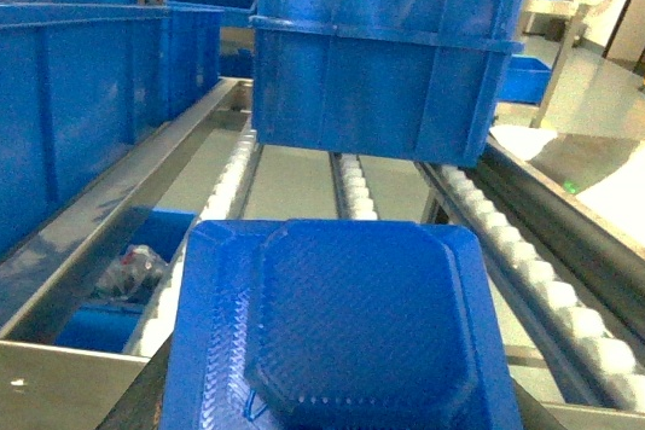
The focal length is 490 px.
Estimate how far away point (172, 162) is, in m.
0.574
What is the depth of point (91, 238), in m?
0.357
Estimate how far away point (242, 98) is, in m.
1.036
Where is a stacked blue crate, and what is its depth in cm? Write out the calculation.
Location: (391, 46)
Opposite edges: (251, 18), (519, 47)
Size in pixels = √((519 − 251)² + (47 − 18)²) = 270 px
Real size ≈ 33.7 cm
Depth = focal length × real size / size in pixels = 490 × 33.7 / 270 = 61.2 cm
